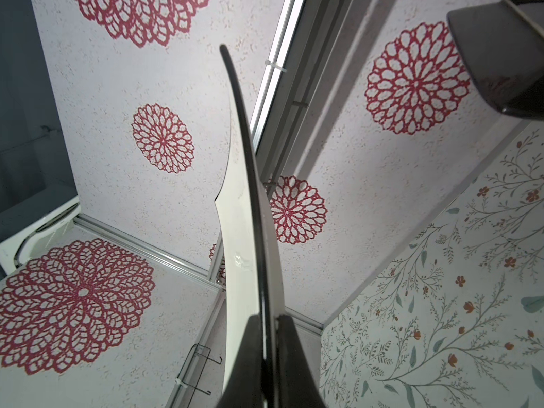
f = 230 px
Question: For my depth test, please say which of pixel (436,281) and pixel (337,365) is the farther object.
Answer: pixel (337,365)

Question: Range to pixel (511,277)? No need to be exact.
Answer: 12 inches

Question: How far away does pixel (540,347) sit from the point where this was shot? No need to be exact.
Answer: 10 inches

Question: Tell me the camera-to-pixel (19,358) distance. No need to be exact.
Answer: 22 inches

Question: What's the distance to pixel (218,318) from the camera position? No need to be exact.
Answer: 29 inches

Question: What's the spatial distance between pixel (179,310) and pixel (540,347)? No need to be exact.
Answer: 31 inches

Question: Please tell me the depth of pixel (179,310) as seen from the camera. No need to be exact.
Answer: 29 inches

